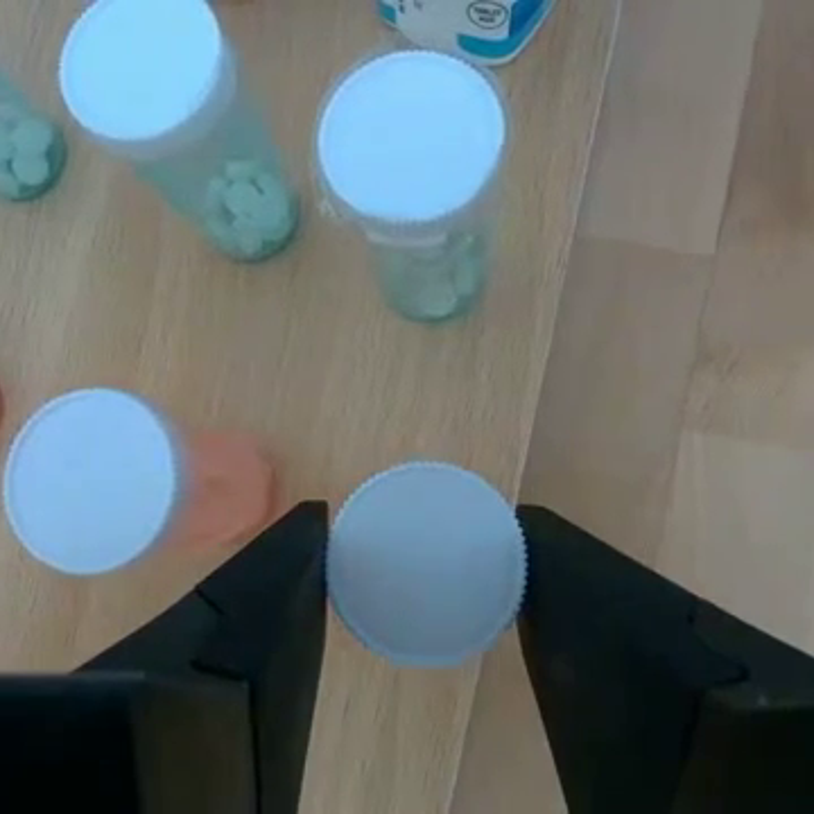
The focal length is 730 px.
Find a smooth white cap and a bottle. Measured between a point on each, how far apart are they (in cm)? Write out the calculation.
Smooth white cap: at (93, 462), depth ≈ 10.2 cm
Bottle: at (154, 89), depth ≈ 10.8 cm
Difference across the image ≈ 5.5 cm
Depth difference = 10.8 - 10.2 = 0.6 cm
Distance = sqrt(difference across the image^2 + depth difference^2) = sqrt(5.5^2 + 0.6^2) = 5.5 cm
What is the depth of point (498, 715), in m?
0.190
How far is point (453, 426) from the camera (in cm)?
15.7
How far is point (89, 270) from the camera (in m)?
0.174
